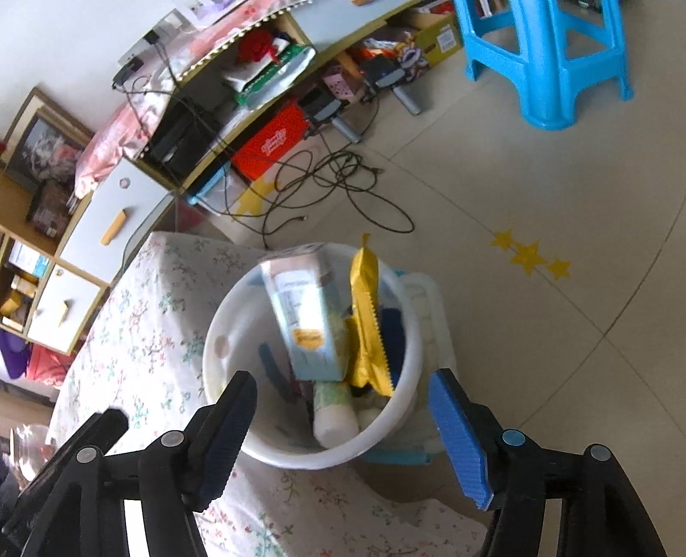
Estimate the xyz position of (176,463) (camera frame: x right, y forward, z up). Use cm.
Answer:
(-4.6, 6.1, -5.0)

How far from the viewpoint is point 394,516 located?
0.802 ft

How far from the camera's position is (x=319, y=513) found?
187 millimetres

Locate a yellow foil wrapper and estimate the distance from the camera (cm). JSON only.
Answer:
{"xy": [365, 325], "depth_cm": 22.4}

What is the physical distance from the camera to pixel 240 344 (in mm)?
272

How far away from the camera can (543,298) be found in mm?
387

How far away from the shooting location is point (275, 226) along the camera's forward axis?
73.1 centimetres

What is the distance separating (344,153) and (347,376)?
0.62 m

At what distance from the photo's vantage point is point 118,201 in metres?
0.58

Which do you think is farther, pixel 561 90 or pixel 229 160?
pixel 229 160

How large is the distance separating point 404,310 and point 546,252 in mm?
346

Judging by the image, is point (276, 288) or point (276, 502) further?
point (276, 288)

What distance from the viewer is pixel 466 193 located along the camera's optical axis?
513mm

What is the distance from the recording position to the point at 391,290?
0.25 metres

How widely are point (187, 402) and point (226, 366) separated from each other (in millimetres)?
63

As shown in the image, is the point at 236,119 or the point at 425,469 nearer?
the point at 425,469

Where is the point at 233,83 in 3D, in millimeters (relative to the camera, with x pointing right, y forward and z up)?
(-287, 610, 536)

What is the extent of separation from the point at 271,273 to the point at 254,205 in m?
0.63

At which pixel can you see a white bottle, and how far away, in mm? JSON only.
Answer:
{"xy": [335, 415], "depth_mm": 235}
